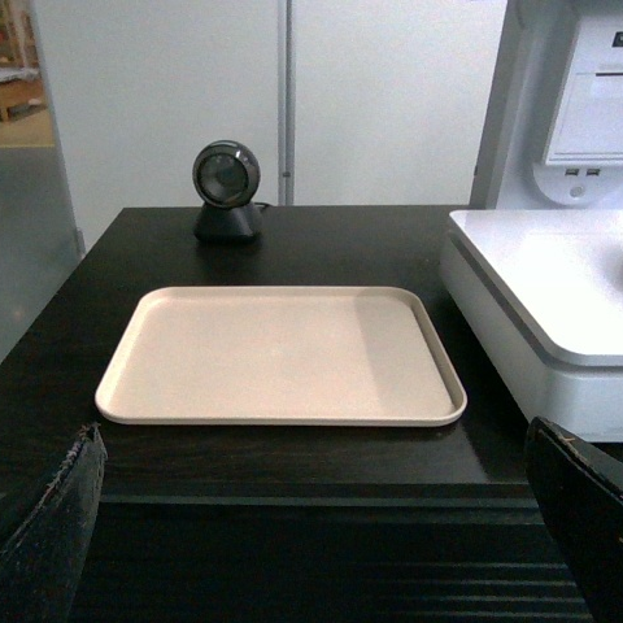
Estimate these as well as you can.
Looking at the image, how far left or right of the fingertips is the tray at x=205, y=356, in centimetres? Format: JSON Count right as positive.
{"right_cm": -6.4}
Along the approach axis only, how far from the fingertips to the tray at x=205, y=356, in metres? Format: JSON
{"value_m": 0.341}
